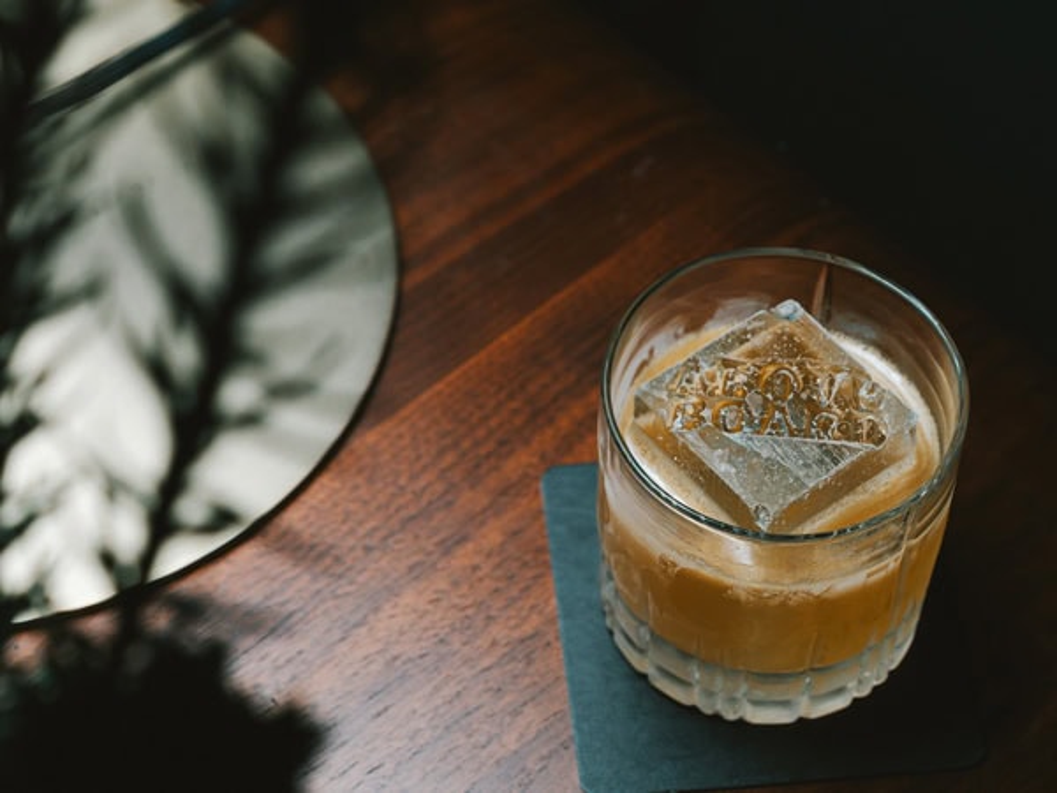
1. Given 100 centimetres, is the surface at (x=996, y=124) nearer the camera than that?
yep
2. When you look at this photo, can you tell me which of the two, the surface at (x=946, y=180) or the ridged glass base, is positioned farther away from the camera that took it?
the surface at (x=946, y=180)
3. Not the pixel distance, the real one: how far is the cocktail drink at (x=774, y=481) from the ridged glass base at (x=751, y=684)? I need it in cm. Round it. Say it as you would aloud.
six centimetres
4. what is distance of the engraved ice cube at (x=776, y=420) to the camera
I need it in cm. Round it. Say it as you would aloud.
forty-eight centimetres
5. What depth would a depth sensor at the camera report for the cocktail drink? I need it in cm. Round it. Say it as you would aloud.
forty-seven centimetres
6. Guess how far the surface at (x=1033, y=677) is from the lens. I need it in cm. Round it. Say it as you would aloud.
fifty-one centimetres
